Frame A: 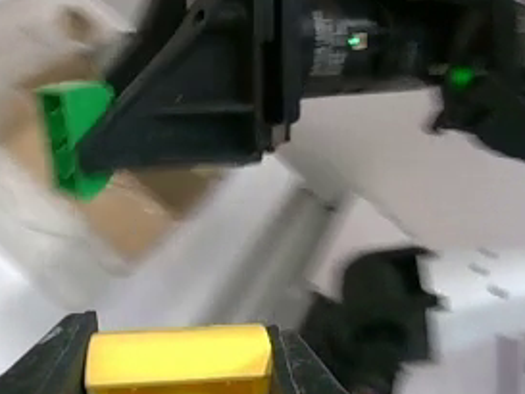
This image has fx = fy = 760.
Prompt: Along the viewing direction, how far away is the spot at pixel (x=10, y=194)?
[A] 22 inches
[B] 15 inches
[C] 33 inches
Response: [A]

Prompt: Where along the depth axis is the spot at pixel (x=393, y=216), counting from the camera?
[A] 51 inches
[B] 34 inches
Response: [B]

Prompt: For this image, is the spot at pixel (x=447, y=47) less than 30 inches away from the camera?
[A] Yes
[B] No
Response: [A]

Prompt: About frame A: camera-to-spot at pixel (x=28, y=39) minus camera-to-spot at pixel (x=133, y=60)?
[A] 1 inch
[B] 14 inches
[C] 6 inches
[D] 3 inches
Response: [B]

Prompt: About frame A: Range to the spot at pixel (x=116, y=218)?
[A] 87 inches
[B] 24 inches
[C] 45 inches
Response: [B]

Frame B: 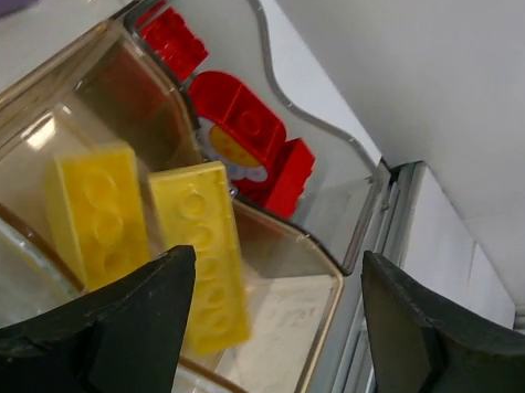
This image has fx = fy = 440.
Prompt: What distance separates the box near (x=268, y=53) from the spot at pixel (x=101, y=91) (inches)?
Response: 4 inches.

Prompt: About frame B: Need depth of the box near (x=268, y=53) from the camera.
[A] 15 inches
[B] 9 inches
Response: [B]

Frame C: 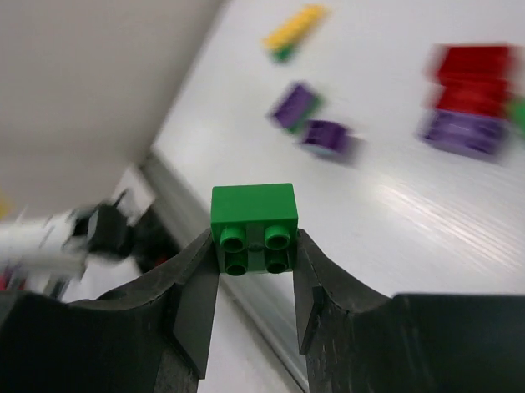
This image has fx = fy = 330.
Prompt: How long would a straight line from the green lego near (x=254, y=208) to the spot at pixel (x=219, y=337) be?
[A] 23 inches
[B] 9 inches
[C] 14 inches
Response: [C]

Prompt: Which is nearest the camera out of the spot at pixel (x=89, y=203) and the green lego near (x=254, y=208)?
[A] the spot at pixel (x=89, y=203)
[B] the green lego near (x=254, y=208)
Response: [B]

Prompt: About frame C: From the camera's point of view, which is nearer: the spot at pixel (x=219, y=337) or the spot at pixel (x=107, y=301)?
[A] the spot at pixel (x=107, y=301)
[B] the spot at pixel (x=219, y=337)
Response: [A]

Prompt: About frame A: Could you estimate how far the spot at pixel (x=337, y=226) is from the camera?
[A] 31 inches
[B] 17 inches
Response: [A]

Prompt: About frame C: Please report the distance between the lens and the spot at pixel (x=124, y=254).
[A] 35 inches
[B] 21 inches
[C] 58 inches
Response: [B]

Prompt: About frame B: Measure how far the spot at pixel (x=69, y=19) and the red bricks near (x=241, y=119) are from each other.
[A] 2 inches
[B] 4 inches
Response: [B]

